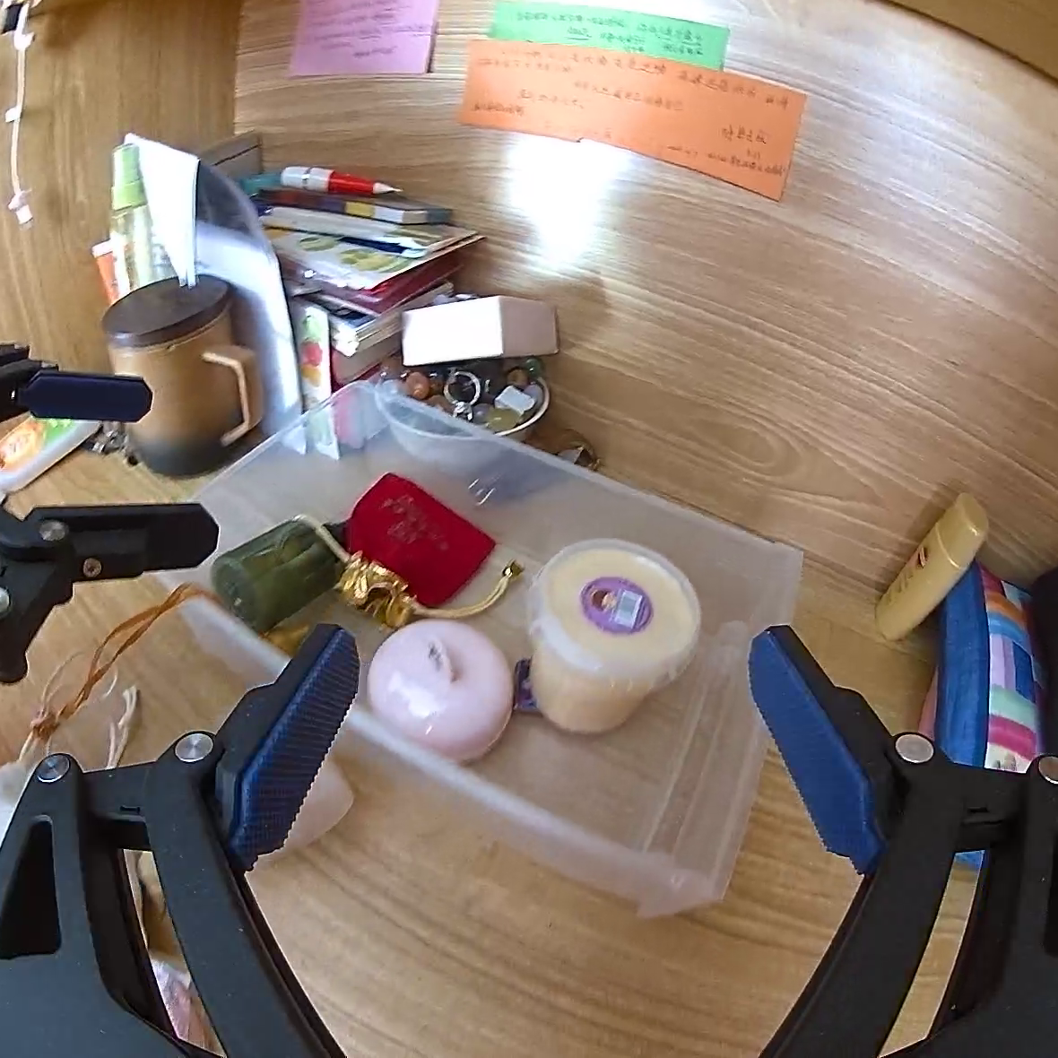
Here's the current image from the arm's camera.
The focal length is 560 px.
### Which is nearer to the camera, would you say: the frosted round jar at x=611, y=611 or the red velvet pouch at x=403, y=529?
That's the frosted round jar.

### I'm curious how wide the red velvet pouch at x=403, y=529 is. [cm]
Around 7.5 centimetres across.

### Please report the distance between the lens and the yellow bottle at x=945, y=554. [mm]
The depth is 260 millimetres.

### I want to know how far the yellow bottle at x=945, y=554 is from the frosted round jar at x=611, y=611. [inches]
approx 8.2 inches

